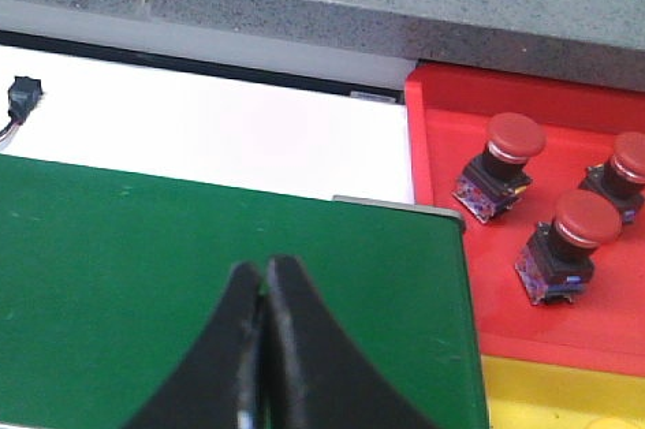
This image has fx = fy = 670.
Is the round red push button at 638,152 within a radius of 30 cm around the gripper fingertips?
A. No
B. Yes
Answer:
A
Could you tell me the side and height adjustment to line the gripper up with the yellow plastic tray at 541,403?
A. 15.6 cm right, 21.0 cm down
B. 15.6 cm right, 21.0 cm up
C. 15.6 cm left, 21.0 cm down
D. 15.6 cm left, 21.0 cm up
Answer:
A
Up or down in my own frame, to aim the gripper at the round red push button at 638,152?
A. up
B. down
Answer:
B
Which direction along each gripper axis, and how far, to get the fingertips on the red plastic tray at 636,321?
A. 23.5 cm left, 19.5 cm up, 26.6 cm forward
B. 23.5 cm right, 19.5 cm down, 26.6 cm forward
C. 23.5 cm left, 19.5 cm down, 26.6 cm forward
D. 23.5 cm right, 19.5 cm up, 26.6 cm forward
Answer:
B
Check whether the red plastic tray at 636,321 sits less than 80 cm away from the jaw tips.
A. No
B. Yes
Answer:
B
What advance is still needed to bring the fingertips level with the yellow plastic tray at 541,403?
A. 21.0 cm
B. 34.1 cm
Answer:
A
